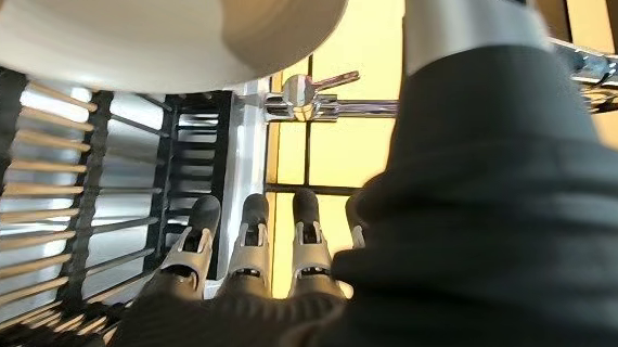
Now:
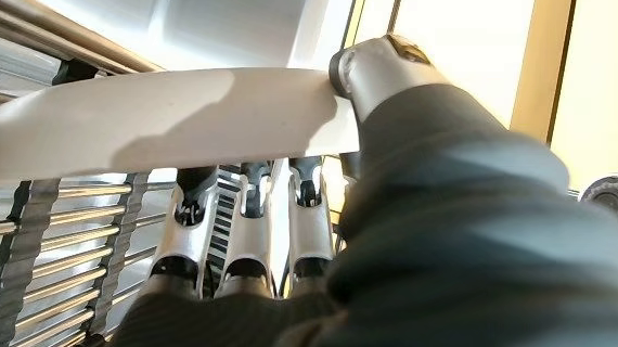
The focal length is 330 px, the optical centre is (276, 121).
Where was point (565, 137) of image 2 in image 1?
hidden
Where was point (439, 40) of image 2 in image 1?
[356, 13]
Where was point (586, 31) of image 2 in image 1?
out of view
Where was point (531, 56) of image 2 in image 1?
hidden
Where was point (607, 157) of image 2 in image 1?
hidden
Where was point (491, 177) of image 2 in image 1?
on the gripper
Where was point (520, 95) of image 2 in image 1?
hidden
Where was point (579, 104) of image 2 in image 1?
hidden
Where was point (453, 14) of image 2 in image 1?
out of view
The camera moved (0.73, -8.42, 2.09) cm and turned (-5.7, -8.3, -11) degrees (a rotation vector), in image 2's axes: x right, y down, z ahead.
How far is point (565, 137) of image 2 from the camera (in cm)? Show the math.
Same point in image 1: hidden, so can't triangulate
Depth ≈ 47.7 cm
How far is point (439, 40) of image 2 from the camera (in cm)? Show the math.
Same point in image 1: (356, 13)
Lens distortion: small
Without the rotation = (356, 13) rotated by (5.7, 8.3, 11) degrees = (437, -7)
Shift in y = -7 − 40 = -47 px
Pixels from centre = -7 − 121 = -128 px
Depth = (focal length × move down − pixels from centre × move ahead) / shift = (330 × (-8.42) − (-128) × 2.09) / (-47) = (-2778.6 − (-267.52)) / (-47) = -2511.08 / (-47) = 53.4 cm
